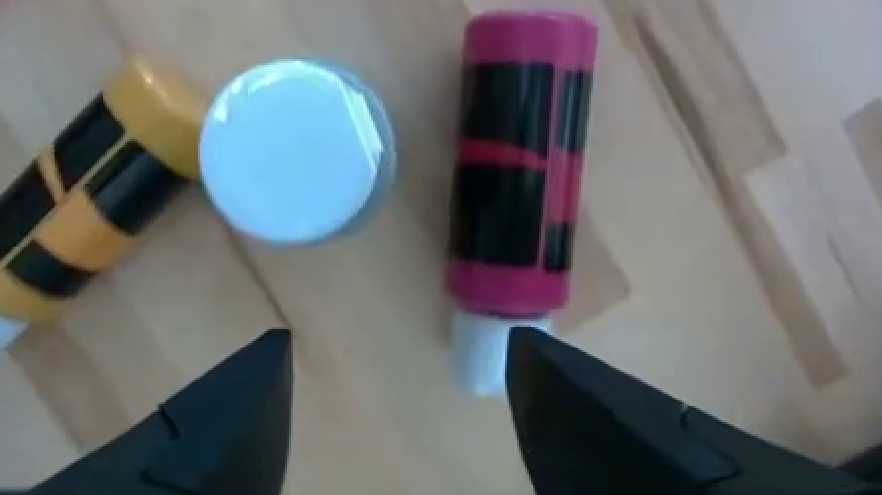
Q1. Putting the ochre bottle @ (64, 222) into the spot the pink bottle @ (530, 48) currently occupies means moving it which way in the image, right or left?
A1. Right.

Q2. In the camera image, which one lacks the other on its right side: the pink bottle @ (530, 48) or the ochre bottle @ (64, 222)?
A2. The pink bottle.

